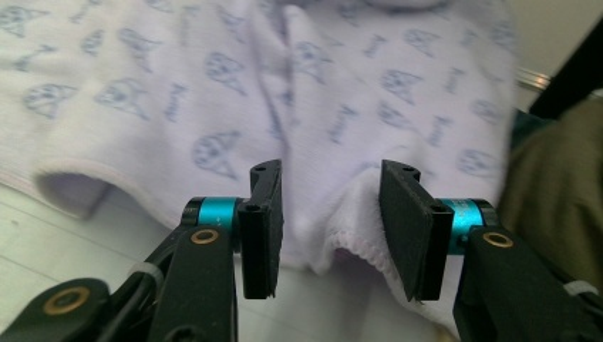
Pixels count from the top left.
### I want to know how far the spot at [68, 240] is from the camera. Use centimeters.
14

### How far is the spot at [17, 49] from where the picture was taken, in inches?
8

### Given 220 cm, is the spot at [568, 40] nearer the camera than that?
Yes

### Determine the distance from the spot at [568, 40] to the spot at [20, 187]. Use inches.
52

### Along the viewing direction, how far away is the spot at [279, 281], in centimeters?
14

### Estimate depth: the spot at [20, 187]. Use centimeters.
15

